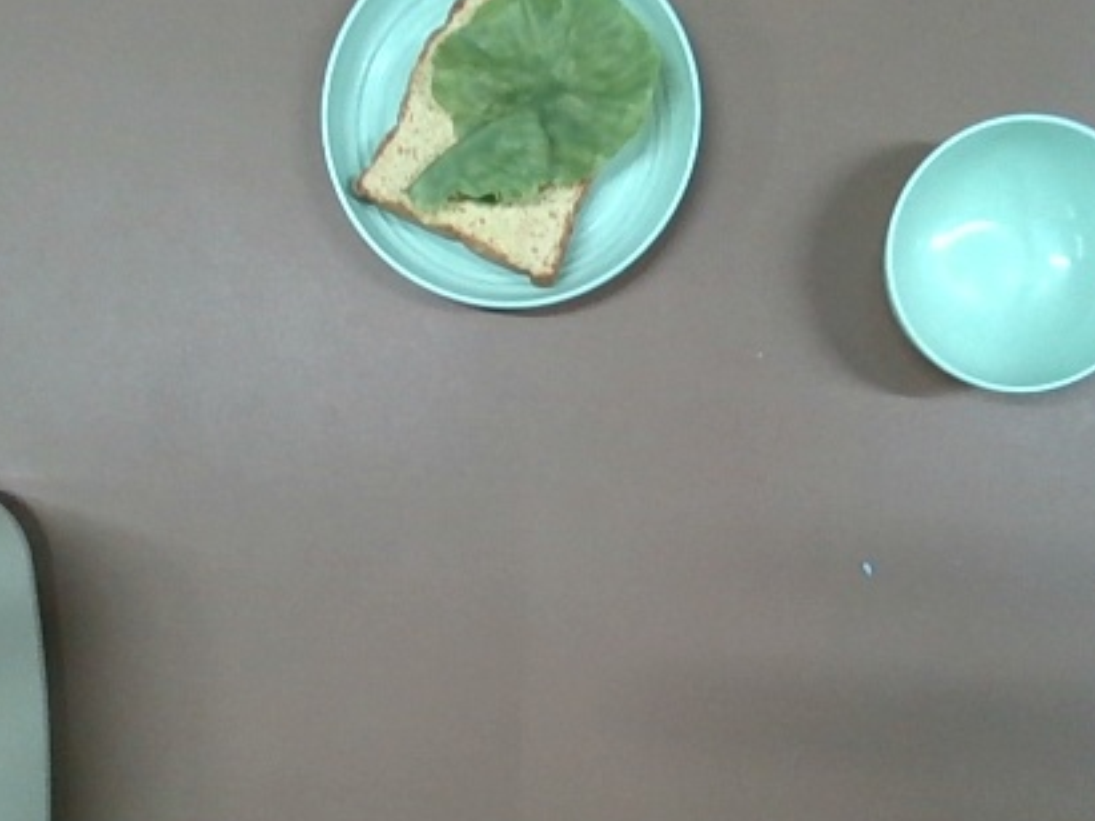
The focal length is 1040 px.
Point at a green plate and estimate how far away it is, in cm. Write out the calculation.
Location: (635, 195)
Edge pixels: (323, 114), (699, 114)
Size in the image = 699 - 323 = 376 px
True size ≈ 19.9 cm
Distance from the camera = focal length × true size / size in the image = 1040 × 19.9 / 376 = 55.0 cm
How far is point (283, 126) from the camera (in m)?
0.568
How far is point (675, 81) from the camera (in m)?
0.544
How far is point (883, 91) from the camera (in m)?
0.554
